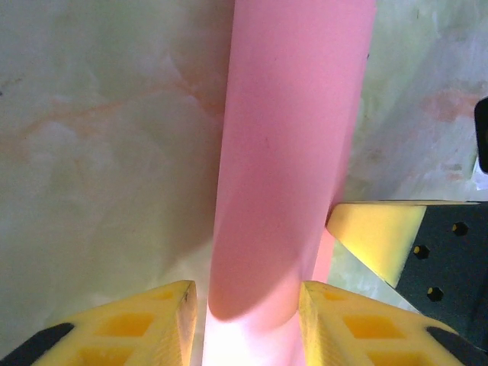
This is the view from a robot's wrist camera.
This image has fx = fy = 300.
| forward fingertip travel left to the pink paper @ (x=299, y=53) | 2 cm. |
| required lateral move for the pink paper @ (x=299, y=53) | Right. |
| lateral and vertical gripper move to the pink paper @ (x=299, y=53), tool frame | Right 1 cm / up 6 cm. |
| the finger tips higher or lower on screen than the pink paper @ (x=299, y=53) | Lower. |
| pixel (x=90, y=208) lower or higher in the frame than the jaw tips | Higher. |
